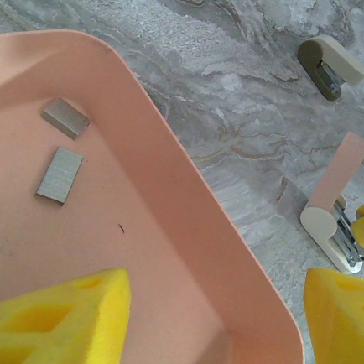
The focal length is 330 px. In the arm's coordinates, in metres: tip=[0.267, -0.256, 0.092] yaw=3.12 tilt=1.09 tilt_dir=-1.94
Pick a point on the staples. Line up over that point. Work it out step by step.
Staples: at (60, 175)
Going straight down, the gripper lands at: (126, 313)
Gap right in the image ≈ -0.042 m
Gap up in the image ≈ 0.055 m
Image right, in the arm's axes = (cos(yaw), sin(yaw)) = (cos(3.12), sin(3.12)) = (-1.000, 0.022)
Image up, in the arm's axes = (-sin(yaw), cos(yaw)) = (-0.022, -1.000)
Move = gap right * image right + gap up * image up = -0.042 * (-1.000, 0.022) + 0.055 * (-0.022, -1.000) = (0.041, -0.056) m
Target = tip + move = (0.267, -0.256) + (0.041, -0.056) = (0.308, -0.312) m
Distance to move = sqrt(0.041^2 + (-0.056)^2) = 0.069 m
Lined up to begin with (within 0.02 m)? 0.069 >= 0.02, so no
